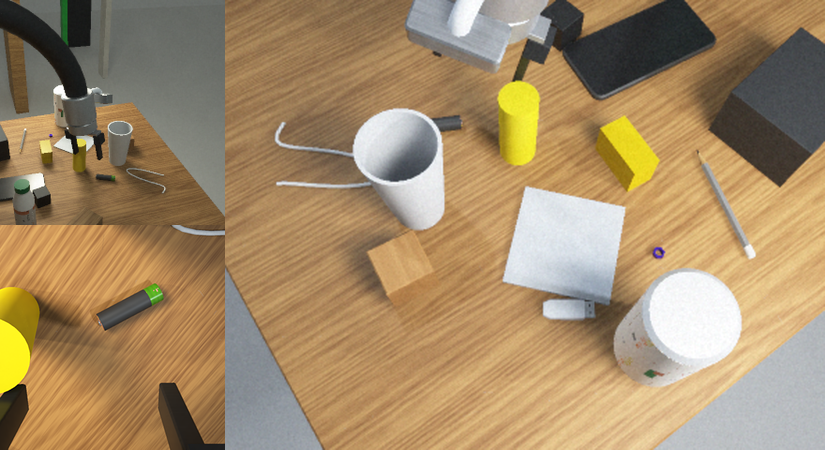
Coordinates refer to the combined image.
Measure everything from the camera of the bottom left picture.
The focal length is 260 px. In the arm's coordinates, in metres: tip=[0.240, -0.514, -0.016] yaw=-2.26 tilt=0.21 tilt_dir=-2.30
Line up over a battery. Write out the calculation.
Battery: pixel (130, 306)
Where the gripper would land: (78, 342)
Offset right in the image ≈ 0.037 m
Offset up in the image ≈ 0.029 m
Image right, in the arm's axes = (cos(yaw), sin(yaw)) = (cos(-2.26), sin(-2.26)) = (-0.636, -0.772)
Image up, in the arm's axes = (-sin(yaw), cos(yaw)) = (0.772, -0.636)
Move = offset right · image right + offset up · image up = 0.037 · (-0.636, -0.772) + 0.029 · (0.772, -0.636) = (-0.001, -0.047) m
New position = tip + move = (0.240, -0.514) + (-0.001, -0.047) = (0.239, -0.561) m
Distance to move = √((-0.001)² + (-0.047)²) = 0.047 m
Already lined up (within 0.02 m)? 0.047 ≥ 0.02, so no
